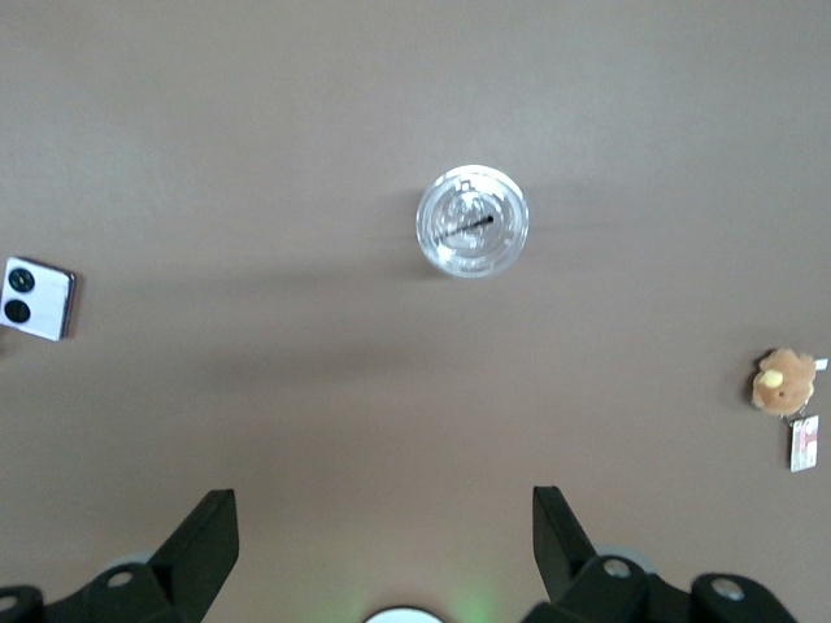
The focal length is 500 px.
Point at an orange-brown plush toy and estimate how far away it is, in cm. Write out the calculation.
Location: (783, 383)
Opposite edges: (774, 414), (794, 352)
Apparent span = √((794 − 774)² + (414 − 352)²) = 65 px
Actual span ≈ 7.7 cm
Distance = focal length × actual span ÷ apparent span = 500 × 7.7 ÷ 65 = 59.2 cm
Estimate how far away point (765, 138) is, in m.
0.55
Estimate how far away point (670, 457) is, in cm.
63.1
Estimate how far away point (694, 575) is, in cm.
66.7
